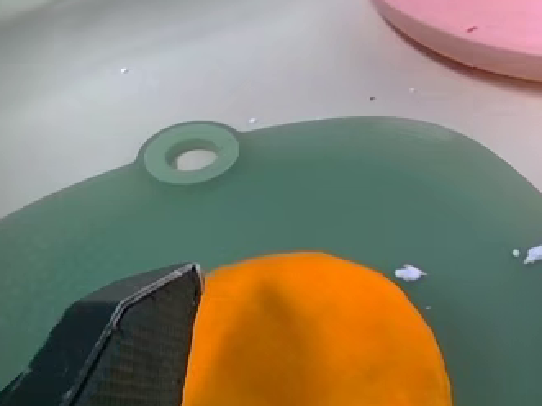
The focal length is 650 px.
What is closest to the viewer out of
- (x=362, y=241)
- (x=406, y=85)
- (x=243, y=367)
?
(x=243, y=367)

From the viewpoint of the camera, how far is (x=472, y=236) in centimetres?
20.4

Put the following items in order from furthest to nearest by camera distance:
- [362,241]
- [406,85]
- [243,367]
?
[406,85]
[362,241]
[243,367]

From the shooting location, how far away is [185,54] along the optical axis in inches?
11.85

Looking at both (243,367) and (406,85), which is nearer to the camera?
(243,367)

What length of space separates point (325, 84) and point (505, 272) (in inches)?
4.81

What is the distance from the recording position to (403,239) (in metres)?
0.206

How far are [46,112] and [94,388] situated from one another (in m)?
0.229

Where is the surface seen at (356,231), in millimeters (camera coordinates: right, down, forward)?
(28, 9, 210)

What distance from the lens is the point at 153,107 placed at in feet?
0.899

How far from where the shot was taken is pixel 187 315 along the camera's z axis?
96mm

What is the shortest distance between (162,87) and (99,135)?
3.7 cm

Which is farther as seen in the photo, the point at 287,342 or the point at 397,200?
the point at 397,200

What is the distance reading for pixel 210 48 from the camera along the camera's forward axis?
30.4 centimetres

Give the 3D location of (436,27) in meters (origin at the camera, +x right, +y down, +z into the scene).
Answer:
(0.070, -0.074, 0.269)

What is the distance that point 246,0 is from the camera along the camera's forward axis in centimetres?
33.3

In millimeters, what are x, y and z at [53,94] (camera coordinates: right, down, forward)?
(-89, -45, 285)

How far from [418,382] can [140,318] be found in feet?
0.195

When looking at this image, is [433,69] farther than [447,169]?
Yes

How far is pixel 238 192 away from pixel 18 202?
0.252ft

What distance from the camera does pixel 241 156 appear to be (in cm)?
24.4

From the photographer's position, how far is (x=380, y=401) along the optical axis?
0.112 meters

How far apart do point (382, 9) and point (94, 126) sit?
0.445 ft
